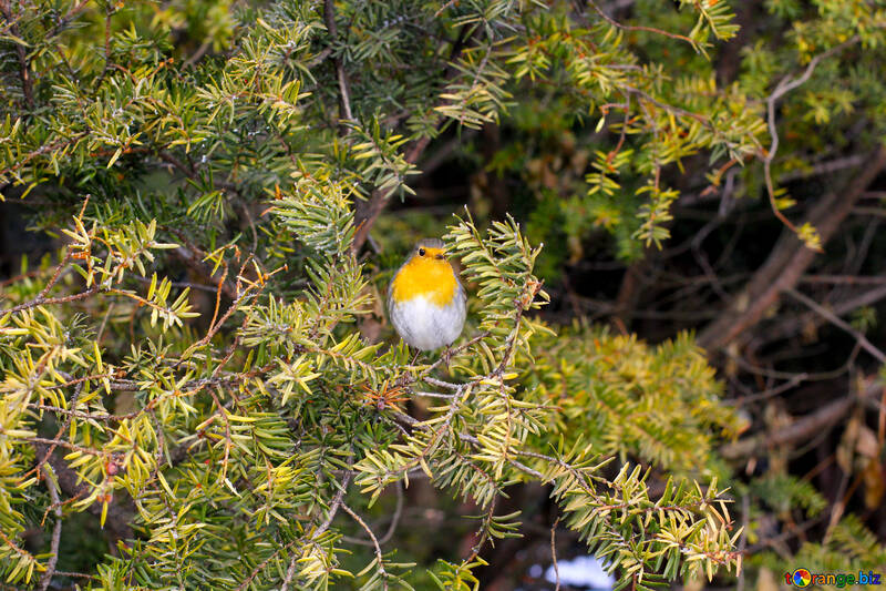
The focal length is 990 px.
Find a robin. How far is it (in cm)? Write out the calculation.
Pixel: (428, 298)
Opposite edges: (425, 240), (429, 349)
Span in the image = √((429 − 425)² + (349 − 240)²) = 109 px
Actual span ≈ 9.5 cm
Distance = focal length × actual span ÷ span in the image = 990 × 9.5 ÷ 109 = 86.3 cm
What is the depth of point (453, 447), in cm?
71.9
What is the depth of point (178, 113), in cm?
77.9
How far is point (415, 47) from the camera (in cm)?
93.3
